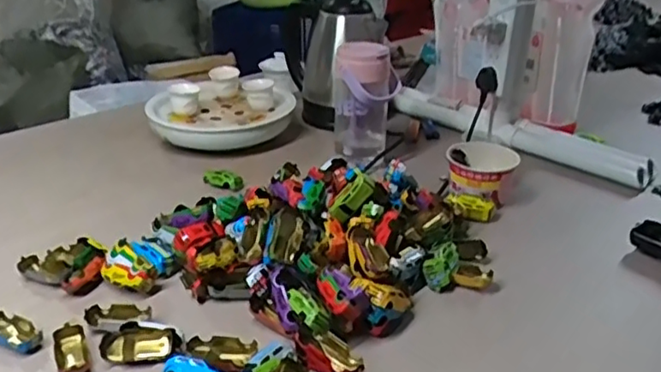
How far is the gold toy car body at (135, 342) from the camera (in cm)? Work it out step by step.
Opposite edges: (99, 343), (182, 343)
Actual span ≈ 7.8 cm
Span in pixels = 182 - 99 = 83 px
Focal length ≈ 610 px
Depth = focal length · actual span / span in pixels = 610 · 7.8 / 83 = 57.3 cm
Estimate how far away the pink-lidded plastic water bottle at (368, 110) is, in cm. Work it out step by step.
Opposite edges: (366, 41), (366, 163)
Actual span ≈ 18.5 cm
Span in pixels = 163 - 41 = 122 px
Depth = focal length · actual span / span in pixels = 610 · 18.5 / 122 = 92.5 cm
